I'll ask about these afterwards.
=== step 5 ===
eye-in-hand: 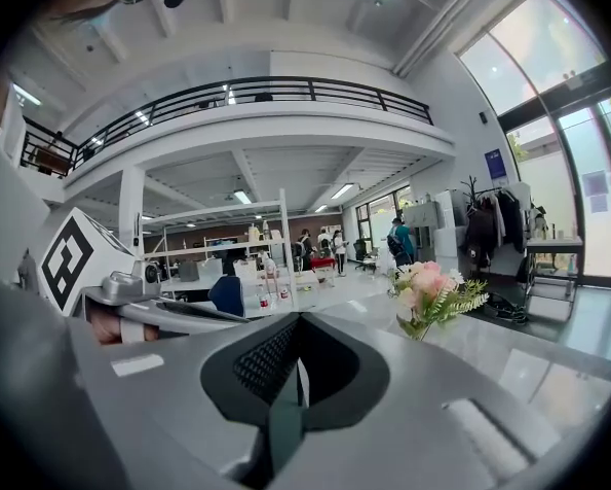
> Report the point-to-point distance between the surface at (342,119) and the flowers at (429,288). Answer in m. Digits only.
2.23
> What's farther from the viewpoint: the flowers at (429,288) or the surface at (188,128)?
surface at (188,128)
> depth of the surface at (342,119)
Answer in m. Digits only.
1.66
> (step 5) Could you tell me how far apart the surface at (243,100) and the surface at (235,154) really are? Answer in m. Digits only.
0.88
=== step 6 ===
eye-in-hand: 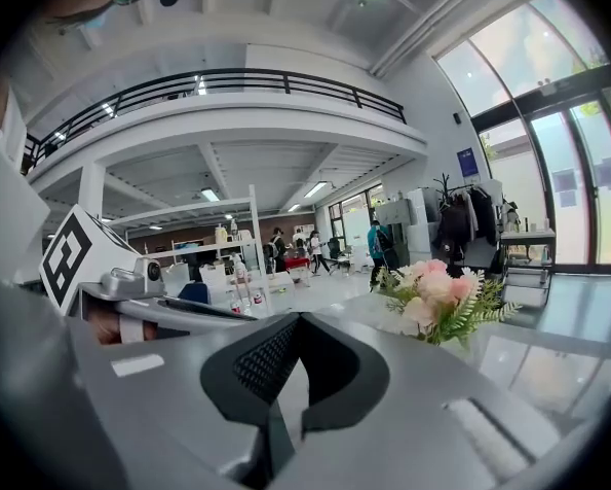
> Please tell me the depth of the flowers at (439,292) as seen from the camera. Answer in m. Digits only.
0.18
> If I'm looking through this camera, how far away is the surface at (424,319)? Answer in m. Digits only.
0.18
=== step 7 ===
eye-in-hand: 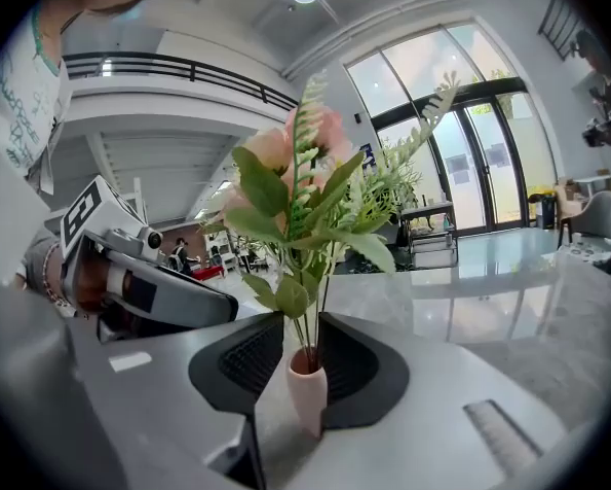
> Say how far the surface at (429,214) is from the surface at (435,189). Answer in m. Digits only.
1.11
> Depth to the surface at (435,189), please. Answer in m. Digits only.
2.28
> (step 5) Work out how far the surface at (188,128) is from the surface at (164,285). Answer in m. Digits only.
1.97
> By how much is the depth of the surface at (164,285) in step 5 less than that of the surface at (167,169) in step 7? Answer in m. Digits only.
0.53
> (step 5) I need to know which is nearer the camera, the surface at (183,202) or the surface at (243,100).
surface at (243,100)
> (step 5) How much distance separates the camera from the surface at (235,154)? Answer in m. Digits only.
1.85
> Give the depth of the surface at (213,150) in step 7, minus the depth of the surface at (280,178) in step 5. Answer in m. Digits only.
-1.18
